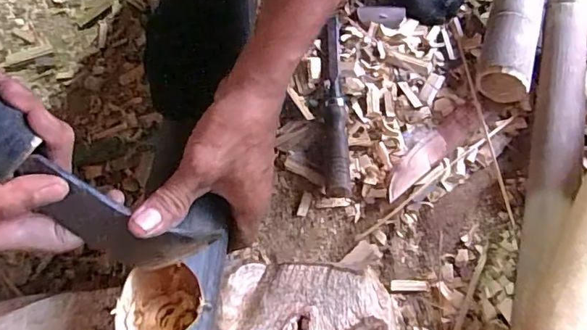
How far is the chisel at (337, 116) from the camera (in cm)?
52.8
